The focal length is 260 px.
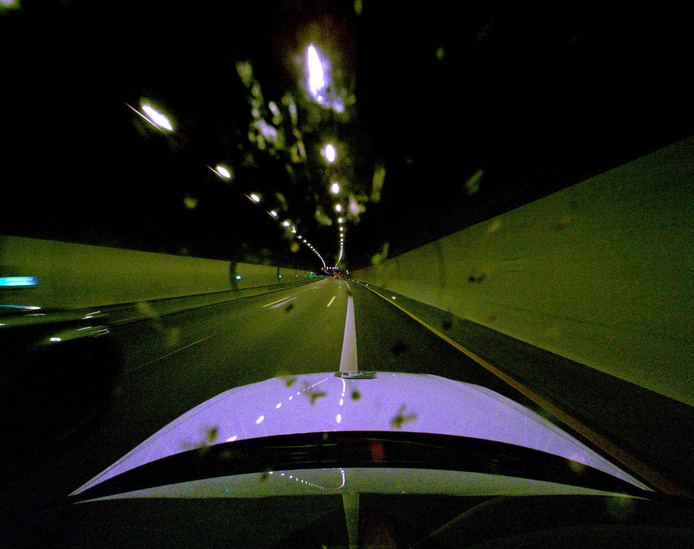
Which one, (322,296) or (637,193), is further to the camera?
(322,296)

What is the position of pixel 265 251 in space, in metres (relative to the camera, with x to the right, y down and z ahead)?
(-11.93, -2.92, 35.99)

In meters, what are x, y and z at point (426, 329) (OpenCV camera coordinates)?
(2.08, 1.57, 7.26)

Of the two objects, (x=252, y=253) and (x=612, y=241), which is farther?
(x=252, y=253)

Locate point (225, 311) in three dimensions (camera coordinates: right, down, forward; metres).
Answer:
(-5.51, 1.65, 11.31)

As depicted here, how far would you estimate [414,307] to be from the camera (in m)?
11.9

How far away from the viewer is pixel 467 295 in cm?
895

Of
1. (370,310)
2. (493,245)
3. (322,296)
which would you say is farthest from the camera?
(322,296)

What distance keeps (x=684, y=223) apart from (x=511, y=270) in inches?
136

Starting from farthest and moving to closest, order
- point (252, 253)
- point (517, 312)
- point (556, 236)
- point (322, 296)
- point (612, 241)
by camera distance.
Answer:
point (252, 253) → point (322, 296) → point (517, 312) → point (556, 236) → point (612, 241)

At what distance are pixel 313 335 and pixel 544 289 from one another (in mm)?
5283

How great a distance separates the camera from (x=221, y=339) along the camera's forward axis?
248 inches

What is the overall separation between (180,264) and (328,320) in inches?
636

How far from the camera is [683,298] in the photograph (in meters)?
3.14

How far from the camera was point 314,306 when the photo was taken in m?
12.8

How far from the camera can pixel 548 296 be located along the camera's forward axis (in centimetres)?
530

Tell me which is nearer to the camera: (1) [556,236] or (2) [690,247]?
(2) [690,247]

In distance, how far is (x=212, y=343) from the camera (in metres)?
5.88

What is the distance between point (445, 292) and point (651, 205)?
7.85 metres

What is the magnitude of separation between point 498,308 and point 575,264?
101 inches

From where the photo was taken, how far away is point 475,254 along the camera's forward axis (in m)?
8.40

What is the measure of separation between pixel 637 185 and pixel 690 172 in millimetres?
533

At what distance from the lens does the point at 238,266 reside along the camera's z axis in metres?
29.7
